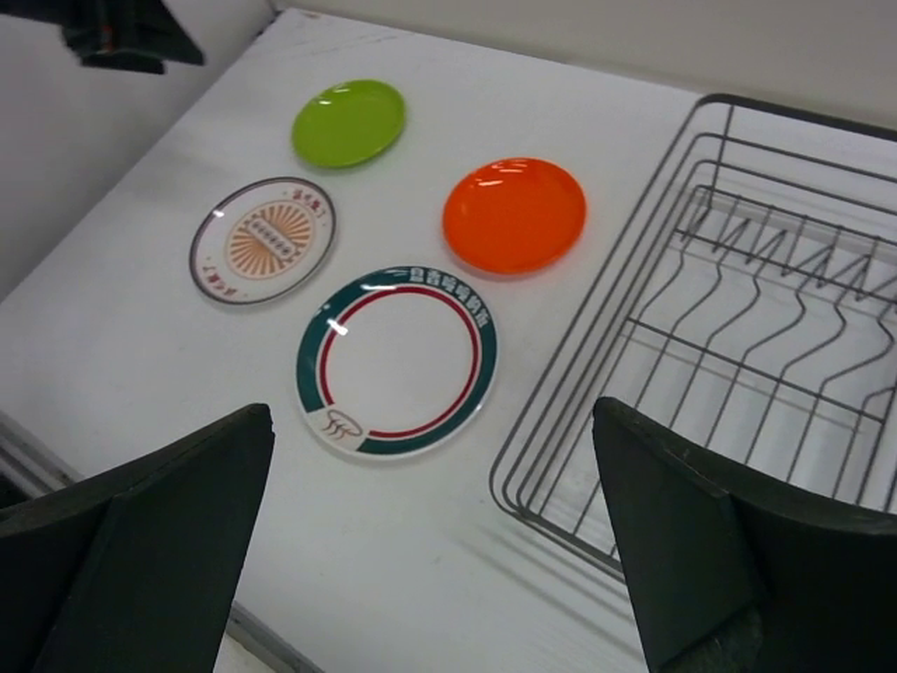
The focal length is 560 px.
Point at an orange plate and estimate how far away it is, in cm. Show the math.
Pixel: (512, 218)
Edges: (443, 215), (585, 215)
Apparent span = 585 − 443 = 142 px
True span ≈ 14.9 cm
Distance = focal length × true span ÷ apparent span = 560 × 14.9 ÷ 142 = 58.8 cm
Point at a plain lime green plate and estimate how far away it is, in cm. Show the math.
Pixel: (353, 119)
Edges: (296, 149), (402, 97)
Apparent span = √((402 − 296)² + (149 − 97)²) = 118 px
True span ≈ 15.0 cm
Distance = focal length × true span ÷ apparent span = 560 × 15.0 ÷ 118 = 71.2 cm
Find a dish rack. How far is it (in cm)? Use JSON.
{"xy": [736, 316], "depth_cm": 49.1}
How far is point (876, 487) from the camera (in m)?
0.414
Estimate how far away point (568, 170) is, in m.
0.611
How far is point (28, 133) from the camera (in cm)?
68.1
